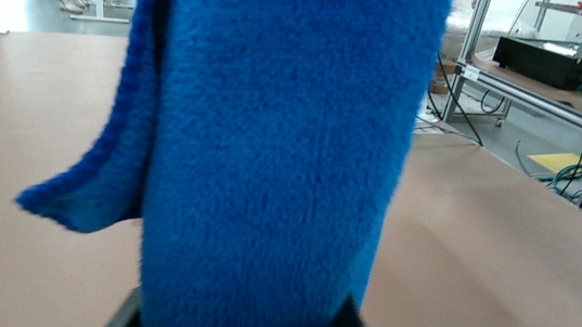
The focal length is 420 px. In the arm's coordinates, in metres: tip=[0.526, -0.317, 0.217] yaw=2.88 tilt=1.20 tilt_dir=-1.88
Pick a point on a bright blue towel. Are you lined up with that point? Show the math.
Bright blue towel: pixel (295, 1)
Where the gripper would land, going straight down: below the picture
Offset right in the picture ≈ 0.003 m
Offset up in the picture ≈ -0.026 m (measured parallel to the ground, though from here the point appears above the landing spot)
Picture right, in the arm's axes = (cos(yaw), sin(yaw)) = (cos(2.88), sin(2.88)) = (-0.966, 0.259)
Picture up, in the arm's axes = (-sin(yaw), cos(yaw)) = (-0.259, -0.966)
Move = offset right * picture right + offset up * picture up = 0.003 * (-0.966, 0.259) + (-0.026) * (-0.259, -0.966) = (0.004, 0.026) m
Goal = tip + move = (0.526, -0.317) + (0.004, 0.026) = (0.530, -0.291) m
Length of the move = sqrt(0.004^2 + 0.026^2) = 0.026 m
Lined up (within 0.02 m)? 0.026 >= 0.02, so no
